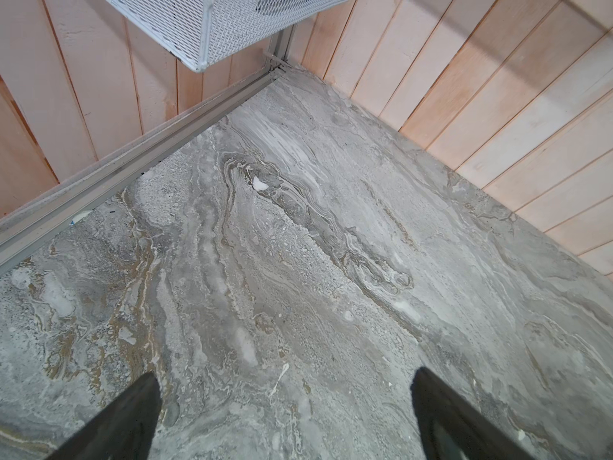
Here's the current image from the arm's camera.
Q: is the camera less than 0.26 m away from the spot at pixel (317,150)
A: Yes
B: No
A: B: No
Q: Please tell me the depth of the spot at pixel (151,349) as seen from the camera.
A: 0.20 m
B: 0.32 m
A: A: 0.20 m
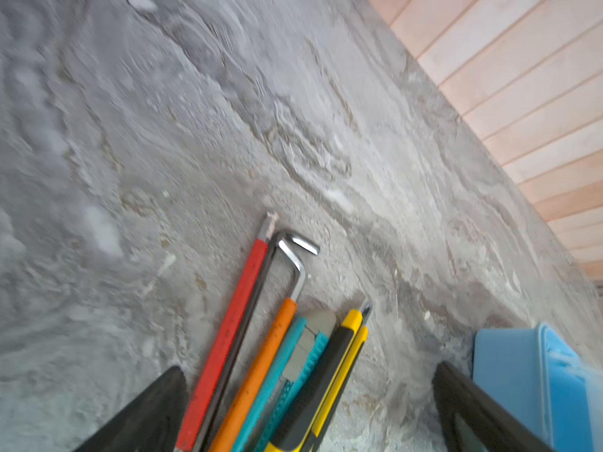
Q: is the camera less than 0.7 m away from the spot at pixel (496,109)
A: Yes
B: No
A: A: Yes
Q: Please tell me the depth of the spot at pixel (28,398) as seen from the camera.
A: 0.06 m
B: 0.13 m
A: B: 0.13 m
